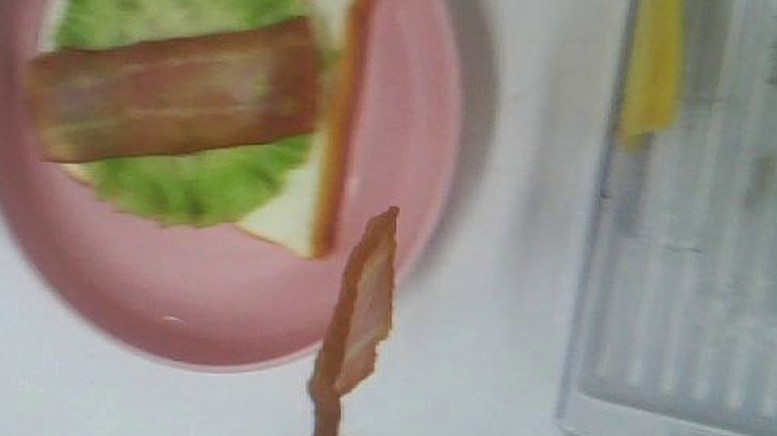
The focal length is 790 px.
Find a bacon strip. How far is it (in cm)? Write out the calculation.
Position in the image: (222, 89)
Edge pixels: (167, 40), (182, 154)
Size in pixels = sqrt((182 - 167)^2 + (154 - 40)^2) = 115 px
Real size ≈ 4.3 cm
Depth = focal length * real size / size in pixels = 790 * 4.3 / 115 = 29.5 cm
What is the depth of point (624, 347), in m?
0.300
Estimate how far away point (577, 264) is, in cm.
30.2
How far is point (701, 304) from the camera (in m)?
0.290
